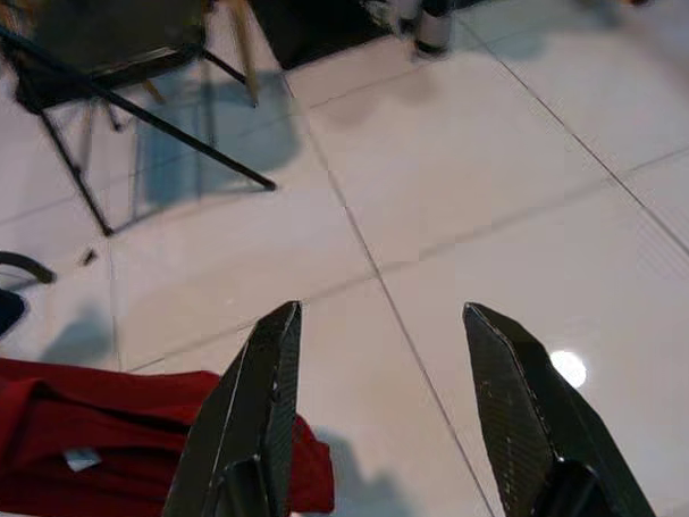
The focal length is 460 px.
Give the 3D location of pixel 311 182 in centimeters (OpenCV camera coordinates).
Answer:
(-7.9, -18.1, 109.7)

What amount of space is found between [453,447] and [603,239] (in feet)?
1.60

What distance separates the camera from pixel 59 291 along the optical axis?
1.05 meters

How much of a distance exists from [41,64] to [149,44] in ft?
0.63

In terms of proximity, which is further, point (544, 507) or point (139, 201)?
point (139, 201)

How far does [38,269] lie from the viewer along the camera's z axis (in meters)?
1.05

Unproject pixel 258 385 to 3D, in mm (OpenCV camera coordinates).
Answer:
(-15, 22, 80)

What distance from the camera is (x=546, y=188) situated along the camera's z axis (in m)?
0.97

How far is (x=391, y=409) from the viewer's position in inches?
31.30

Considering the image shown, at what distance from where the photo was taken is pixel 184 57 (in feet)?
2.77

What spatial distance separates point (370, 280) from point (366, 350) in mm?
147

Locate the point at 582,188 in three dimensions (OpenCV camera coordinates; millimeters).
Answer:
(493, -146, 954)

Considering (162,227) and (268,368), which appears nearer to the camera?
(268,368)

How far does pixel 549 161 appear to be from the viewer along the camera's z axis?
3.296 feet

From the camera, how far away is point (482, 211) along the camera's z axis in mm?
964

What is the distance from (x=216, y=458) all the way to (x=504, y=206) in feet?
3.18

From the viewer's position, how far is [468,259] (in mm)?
910

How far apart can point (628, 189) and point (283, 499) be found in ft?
3.46

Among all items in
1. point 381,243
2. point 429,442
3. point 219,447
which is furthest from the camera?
point 381,243

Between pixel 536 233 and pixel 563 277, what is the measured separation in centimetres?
10.6

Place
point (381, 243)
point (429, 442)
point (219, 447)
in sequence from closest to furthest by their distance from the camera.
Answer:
point (219, 447)
point (429, 442)
point (381, 243)

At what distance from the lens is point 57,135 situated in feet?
3.08

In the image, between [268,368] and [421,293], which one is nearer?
[268,368]
